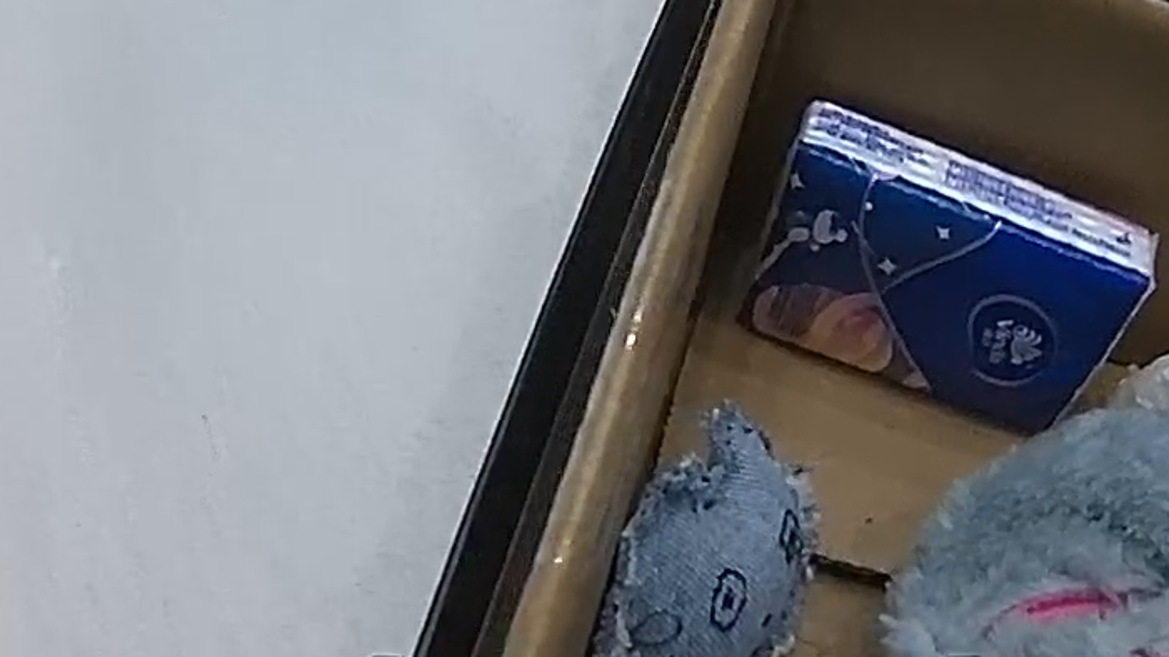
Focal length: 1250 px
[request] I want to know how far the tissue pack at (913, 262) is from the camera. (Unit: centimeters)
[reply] ~22.5 cm
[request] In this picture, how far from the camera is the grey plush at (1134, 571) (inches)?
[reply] ~7.1 in
